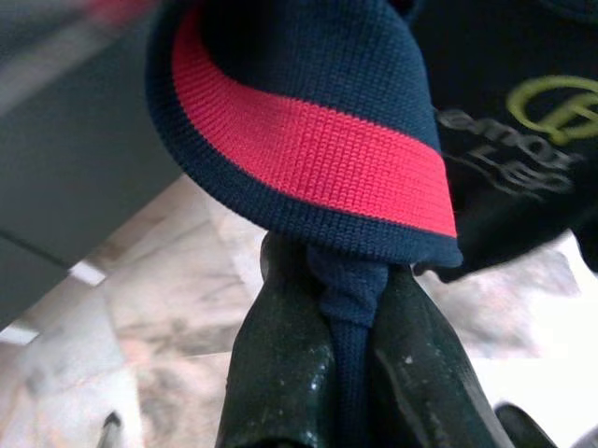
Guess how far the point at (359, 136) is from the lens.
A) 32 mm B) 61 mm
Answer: B
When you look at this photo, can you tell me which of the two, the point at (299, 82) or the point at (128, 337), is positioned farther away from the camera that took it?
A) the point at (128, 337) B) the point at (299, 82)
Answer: A
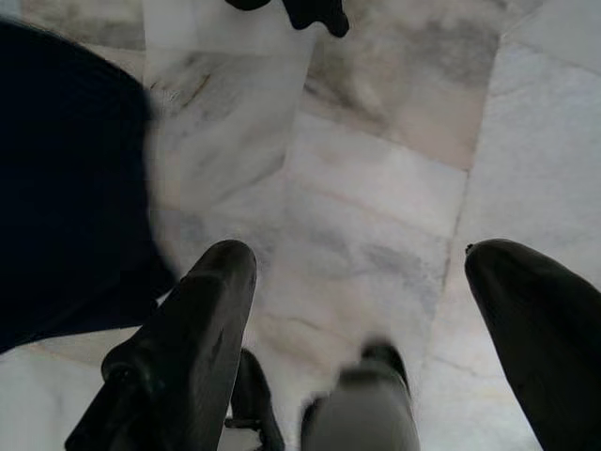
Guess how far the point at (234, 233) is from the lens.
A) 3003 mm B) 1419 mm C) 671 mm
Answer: C
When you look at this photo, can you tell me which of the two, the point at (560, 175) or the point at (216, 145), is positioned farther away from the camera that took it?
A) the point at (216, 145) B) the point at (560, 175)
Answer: A
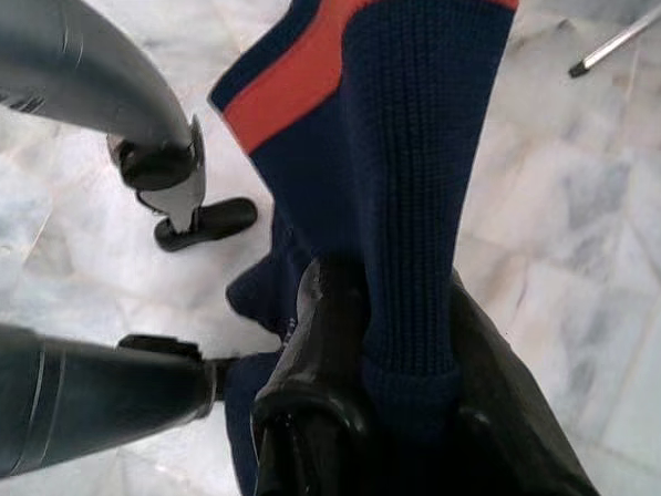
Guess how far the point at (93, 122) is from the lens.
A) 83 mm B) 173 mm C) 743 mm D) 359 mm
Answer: D
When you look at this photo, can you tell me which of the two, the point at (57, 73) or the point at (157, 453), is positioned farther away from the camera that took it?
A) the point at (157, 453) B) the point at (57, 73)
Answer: A
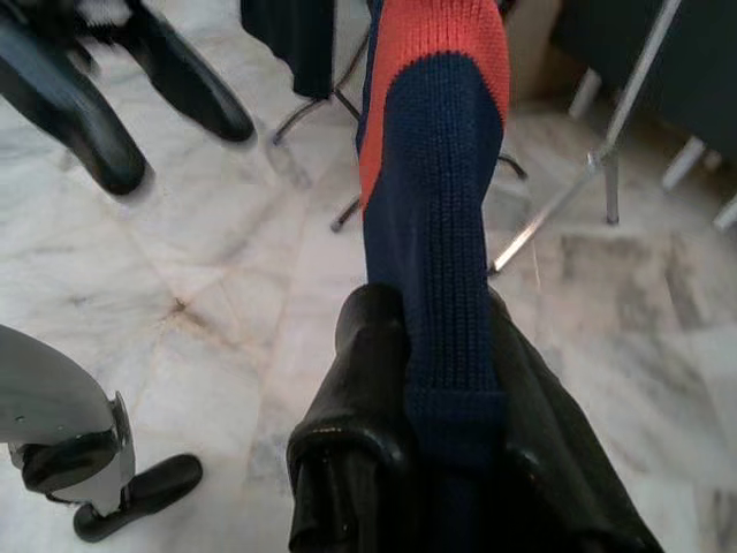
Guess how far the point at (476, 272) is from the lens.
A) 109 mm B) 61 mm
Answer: B
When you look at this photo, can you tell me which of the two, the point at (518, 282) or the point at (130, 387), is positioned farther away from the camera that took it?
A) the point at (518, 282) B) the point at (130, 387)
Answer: A
